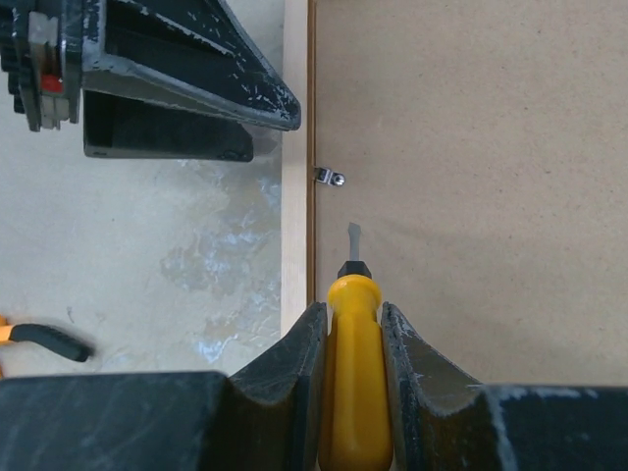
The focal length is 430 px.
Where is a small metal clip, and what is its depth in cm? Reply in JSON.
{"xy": [327, 176], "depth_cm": 23.2}
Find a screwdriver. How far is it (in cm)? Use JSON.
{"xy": [355, 429], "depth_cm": 9.2}
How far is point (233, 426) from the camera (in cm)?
3.9
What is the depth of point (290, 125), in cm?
18.3
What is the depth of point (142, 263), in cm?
27.3
